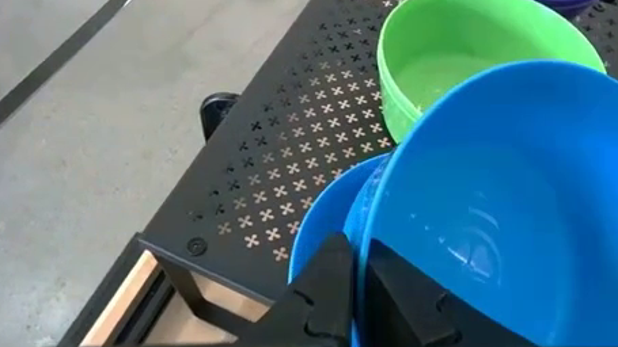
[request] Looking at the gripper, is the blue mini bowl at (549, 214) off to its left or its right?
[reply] To center on the blue mini bowl at (549, 214), the arm must translate right.
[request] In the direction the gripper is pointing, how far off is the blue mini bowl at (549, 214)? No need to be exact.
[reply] Depth-wise, along the approach, the blue mini bowl at (549, 214) lies in front of the fingers by 5 centimeters.
